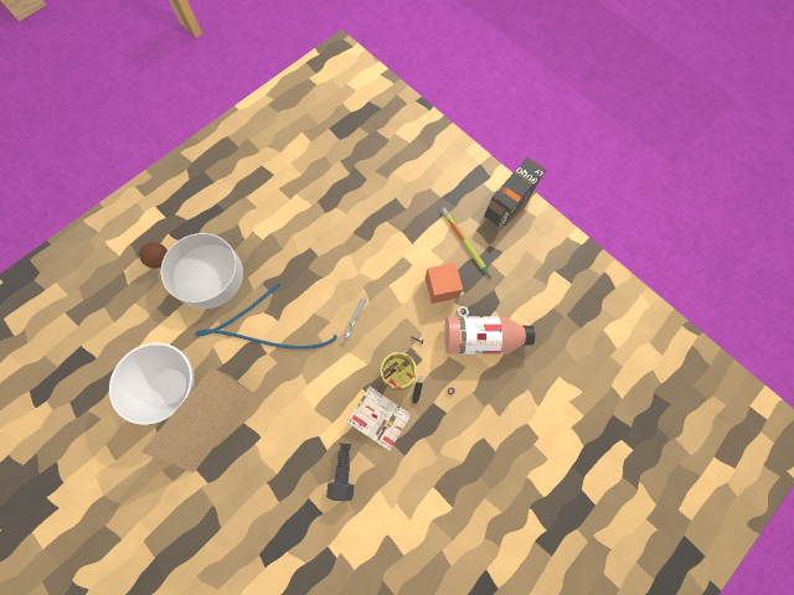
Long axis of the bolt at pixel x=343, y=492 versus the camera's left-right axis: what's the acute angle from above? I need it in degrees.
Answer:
86 deg.
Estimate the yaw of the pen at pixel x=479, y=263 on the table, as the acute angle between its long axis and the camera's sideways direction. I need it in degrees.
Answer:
59 deg.
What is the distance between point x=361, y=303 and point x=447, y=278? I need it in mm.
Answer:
138mm.
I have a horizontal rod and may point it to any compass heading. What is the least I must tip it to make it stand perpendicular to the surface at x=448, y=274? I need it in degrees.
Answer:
90 deg.
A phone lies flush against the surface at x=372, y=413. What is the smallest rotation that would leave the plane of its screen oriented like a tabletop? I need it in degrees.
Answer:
15 deg.
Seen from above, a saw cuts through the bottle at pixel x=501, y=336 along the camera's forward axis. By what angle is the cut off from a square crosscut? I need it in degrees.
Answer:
0 deg.
